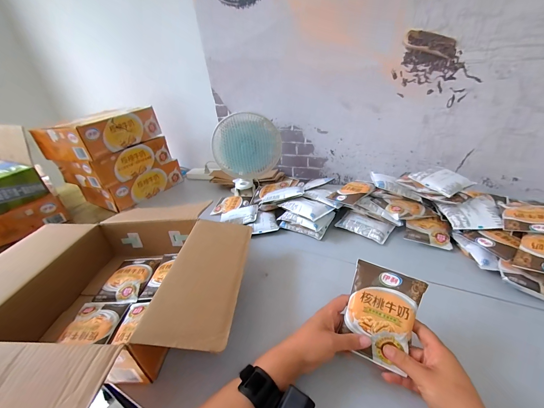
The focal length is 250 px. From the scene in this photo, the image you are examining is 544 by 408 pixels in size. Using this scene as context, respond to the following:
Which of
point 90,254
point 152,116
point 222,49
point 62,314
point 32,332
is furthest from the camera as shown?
point 152,116

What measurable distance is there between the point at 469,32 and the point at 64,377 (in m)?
0.994

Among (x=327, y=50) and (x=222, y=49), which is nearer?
(x=327, y=50)

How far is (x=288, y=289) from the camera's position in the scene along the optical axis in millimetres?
558

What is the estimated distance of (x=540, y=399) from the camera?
1.118ft

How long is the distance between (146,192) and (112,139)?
0.254m

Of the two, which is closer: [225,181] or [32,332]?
[32,332]

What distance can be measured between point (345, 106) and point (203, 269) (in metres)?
0.649

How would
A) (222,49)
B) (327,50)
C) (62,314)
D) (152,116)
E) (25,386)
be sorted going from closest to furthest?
(25,386)
(62,314)
(327,50)
(222,49)
(152,116)

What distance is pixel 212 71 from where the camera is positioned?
0.911 m

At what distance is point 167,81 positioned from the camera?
1349mm

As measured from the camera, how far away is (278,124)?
91.5cm

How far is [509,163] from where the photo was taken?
2.215ft

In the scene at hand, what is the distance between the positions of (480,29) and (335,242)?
598 millimetres

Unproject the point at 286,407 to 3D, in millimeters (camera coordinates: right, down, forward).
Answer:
(17, 240, 292)

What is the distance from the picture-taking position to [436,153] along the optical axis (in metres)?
0.743

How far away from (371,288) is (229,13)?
34.36 inches

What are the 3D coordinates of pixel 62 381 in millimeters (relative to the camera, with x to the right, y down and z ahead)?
(-263, 223, 310)

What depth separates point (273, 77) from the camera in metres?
0.845

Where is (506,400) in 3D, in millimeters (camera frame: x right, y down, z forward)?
(331, 277, 350)

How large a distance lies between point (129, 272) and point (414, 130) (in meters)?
0.860

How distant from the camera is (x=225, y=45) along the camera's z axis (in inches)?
33.02

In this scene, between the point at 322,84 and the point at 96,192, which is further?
the point at 96,192
